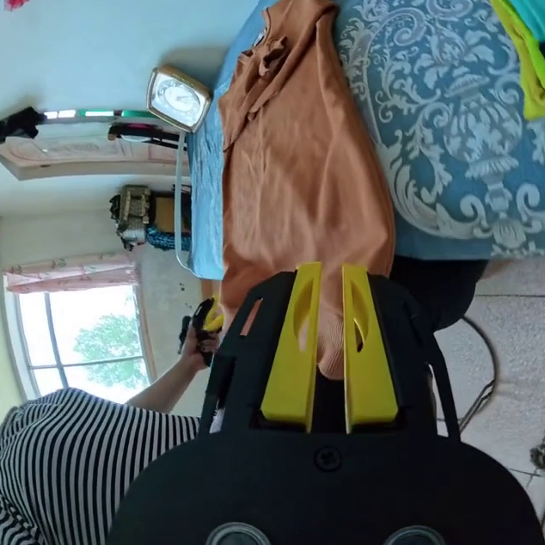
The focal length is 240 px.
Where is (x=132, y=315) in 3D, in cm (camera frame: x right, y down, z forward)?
(-241.8, 69.9, 383.7)

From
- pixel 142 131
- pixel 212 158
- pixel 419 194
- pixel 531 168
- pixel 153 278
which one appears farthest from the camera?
pixel 153 278

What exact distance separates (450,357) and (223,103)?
4.926 feet

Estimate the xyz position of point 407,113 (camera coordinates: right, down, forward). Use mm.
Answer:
(170, -220, 249)

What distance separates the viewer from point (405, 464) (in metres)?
0.04

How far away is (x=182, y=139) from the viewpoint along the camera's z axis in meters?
1.73

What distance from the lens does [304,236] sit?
17.65 inches

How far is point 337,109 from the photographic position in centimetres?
32.4

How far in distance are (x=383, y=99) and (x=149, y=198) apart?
3.48 meters

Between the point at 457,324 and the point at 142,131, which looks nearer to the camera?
the point at 457,324

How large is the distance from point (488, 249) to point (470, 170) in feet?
0.34

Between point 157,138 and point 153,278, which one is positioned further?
point 153,278

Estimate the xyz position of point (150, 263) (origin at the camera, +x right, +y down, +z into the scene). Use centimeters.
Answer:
(-209.0, -14.9, 391.8)

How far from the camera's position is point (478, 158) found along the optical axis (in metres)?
0.17

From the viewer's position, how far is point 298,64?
18.69 inches

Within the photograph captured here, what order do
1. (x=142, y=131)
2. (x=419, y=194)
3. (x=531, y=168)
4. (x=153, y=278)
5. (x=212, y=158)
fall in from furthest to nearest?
1. (x=153, y=278)
2. (x=142, y=131)
3. (x=212, y=158)
4. (x=419, y=194)
5. (x=531, y=168)

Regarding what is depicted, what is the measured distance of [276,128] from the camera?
577 millimetres

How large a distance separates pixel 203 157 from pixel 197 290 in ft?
10.40

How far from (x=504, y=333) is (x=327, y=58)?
1.04 m

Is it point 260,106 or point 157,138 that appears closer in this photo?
point 260,106

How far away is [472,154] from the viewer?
180 millimetres

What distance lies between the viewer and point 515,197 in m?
0.15

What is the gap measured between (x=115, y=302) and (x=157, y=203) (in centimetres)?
181.1
